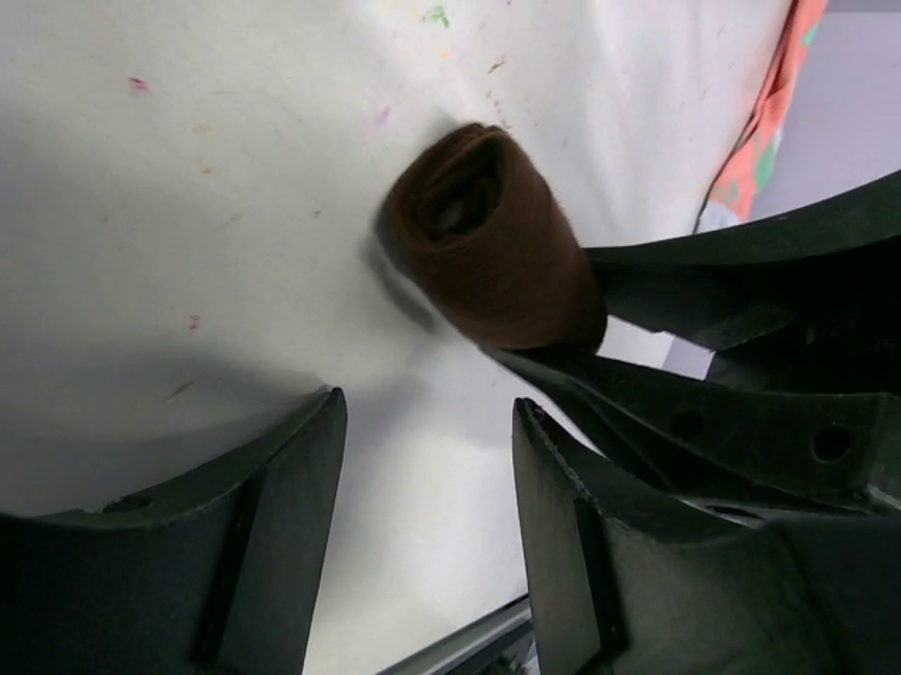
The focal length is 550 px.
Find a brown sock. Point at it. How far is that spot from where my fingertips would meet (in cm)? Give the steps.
Where the fingertips would meet: pixel (426, 406), depth ≈ 14.9 cm
Brown sock: pixel (486, 242), depth ≈ 12.3 cm
Forward = object depth − fingertip depth = 12.3 − 14.9 = -2.6 cm
Right of the fingertips ≈ 1.4 cm
Down from the fingertips ≈ -4.0 cm
Distance = √(forward² + right² + down²) = √((-2.6)² + 1.4² + (-4.0)²) = 5.0 cm
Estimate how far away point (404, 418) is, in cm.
18.5
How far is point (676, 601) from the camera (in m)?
0.050
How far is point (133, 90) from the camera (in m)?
0.084
